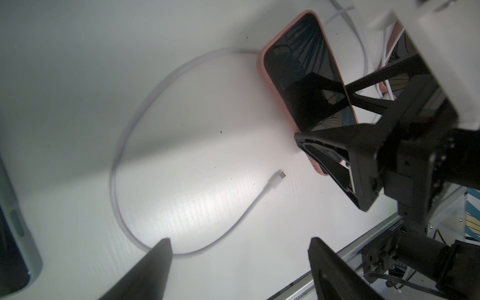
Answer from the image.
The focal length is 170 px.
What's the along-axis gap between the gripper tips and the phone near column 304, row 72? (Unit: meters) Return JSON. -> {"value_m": 0.125}
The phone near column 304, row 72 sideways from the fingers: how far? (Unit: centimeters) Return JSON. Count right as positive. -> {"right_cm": 6.6}
